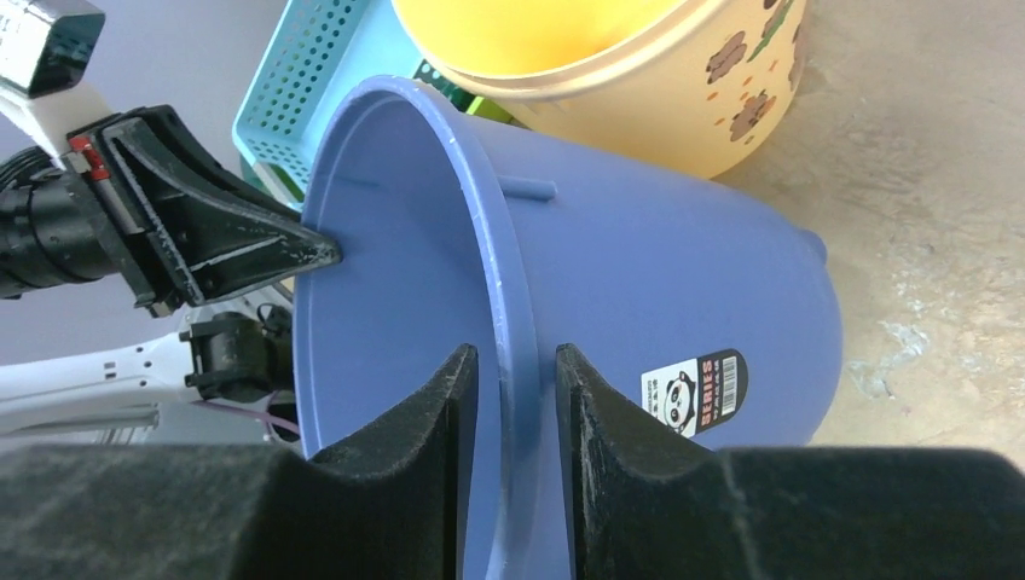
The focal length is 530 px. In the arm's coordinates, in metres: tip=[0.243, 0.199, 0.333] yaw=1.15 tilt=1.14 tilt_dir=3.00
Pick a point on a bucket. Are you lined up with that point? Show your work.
Bucket: at (528, 244)
Where the gripper would land if lowered vertically: (516, 352)
Error right in the image ≈ 0.002 m
Error up in the image ≈ 0.033 m
Image right, in the arm's axes = (cos(yaw), sin(yaw)) = (cos(1.15), sin(1.15)) = (0.408, 0.913)
Image up, in the arm's axes = (-sin(yaw), cos(yaw)) = (-0.913, 0.408)
Move = error right × image right + error up × image up = 0.002 × (0.408, 0.913) + 0.033 × (-0.913, 0.408) = (-0.029, 0.015) m
New position = tip + move = (0.243, 0.199) + (-0.029, 0.015) = (0.214, 0.214) m
Distance to move = √((-0.029)² + 0.015²) = 0.033 m
Lined up (within 0.02 m)? 0.033 ≥ 0.02, so no
